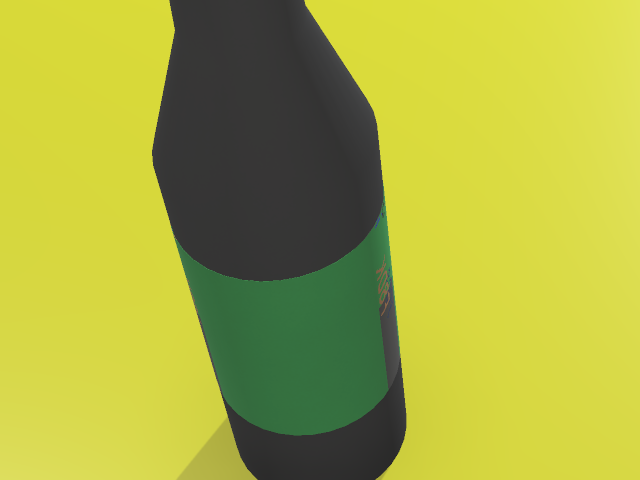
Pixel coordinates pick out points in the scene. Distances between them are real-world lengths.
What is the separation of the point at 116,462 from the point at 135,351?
0.047 meters

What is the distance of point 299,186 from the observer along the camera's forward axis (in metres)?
0.303

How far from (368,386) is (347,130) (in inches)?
3.84

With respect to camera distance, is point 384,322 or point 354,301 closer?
point 354,301

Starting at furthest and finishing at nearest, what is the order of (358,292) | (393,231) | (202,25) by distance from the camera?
(393,231), (358,292), (202,25)

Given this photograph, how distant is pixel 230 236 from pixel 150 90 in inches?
10.13

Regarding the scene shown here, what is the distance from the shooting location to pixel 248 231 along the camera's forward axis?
309 millimetres

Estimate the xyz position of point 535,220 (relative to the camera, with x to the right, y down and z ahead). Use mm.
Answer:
(84, -8, 480)

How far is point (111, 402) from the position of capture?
17.51 inches

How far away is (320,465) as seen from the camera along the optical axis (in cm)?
39.3

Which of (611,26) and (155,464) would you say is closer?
(155,464)

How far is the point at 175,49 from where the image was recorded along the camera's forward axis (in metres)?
0.297

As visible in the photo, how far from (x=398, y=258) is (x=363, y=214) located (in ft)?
0.501

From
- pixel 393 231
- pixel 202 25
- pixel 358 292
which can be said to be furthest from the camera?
pixel 393 231

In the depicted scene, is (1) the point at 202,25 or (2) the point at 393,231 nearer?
(1) the point at 202,25

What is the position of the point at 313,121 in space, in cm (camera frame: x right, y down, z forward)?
(-0.2, -2.9, 29.9)

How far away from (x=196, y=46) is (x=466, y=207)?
222 millimetres

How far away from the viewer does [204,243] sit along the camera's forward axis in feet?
1.050

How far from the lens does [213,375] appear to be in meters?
0.448

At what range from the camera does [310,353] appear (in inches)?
13.73

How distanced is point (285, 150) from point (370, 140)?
29 mm

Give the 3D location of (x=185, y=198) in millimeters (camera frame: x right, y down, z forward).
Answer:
(-34, -10, 312)

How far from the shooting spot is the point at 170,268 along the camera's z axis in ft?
1.588
